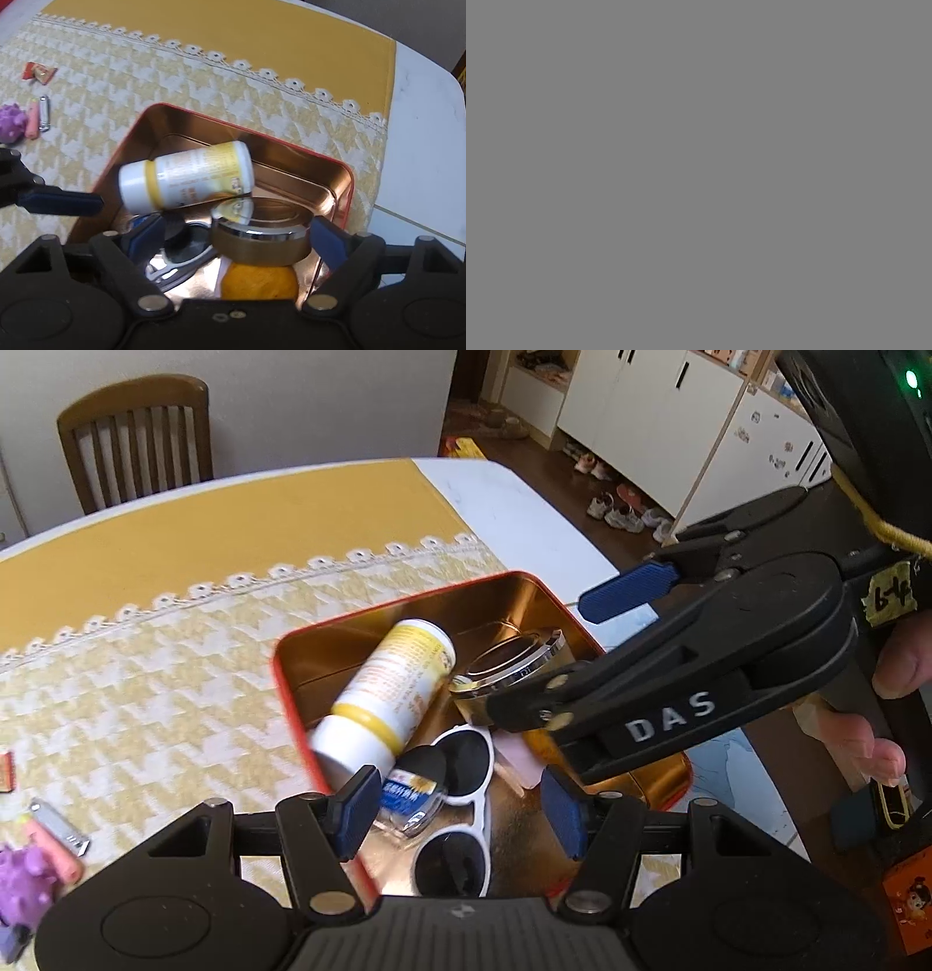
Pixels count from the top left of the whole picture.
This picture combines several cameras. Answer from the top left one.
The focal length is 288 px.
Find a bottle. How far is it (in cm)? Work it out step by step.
Location: (187, 177)
Opposite edges: (119, 190), (253, 165)
Apparent size = sqrt((253 - 119)^2 + (190 - 165)^2) = 136 px
True size: about 10.5 cm
Depth = focal length * true size / apparent size = 288 * 10.5 / 136 = 22.2 cm
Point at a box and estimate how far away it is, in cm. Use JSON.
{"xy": [168, 125], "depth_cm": 25.6}
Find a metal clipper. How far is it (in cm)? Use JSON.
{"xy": [45, 114], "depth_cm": 30.3}
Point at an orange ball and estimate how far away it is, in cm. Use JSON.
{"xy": [260, 280], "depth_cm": 14.3}
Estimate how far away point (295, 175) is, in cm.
24.7
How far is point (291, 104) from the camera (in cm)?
30.5
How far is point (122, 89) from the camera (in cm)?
32.3
